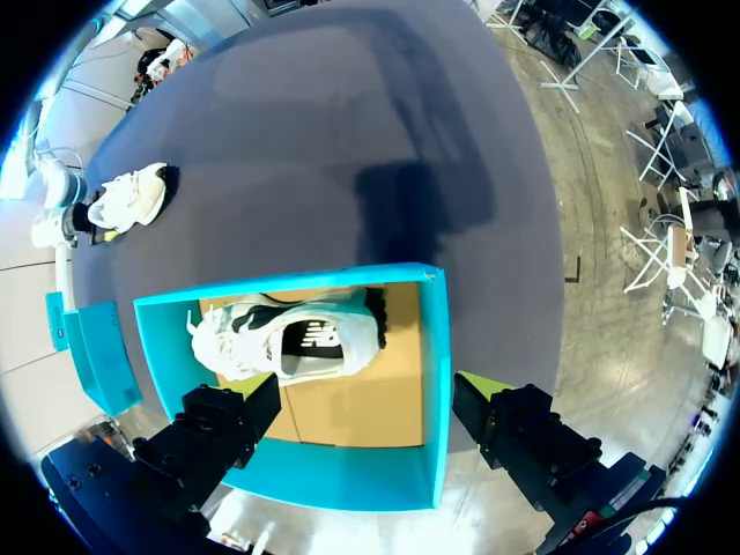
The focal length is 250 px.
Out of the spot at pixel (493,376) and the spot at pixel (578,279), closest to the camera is the spot at pixel (493,376).
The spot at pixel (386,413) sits 33 centimeters from the camera.
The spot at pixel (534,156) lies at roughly 27 centimeters from the camera.
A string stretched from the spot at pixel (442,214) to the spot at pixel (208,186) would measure 38 centimeters.
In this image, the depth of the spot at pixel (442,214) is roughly 30 centimeters.
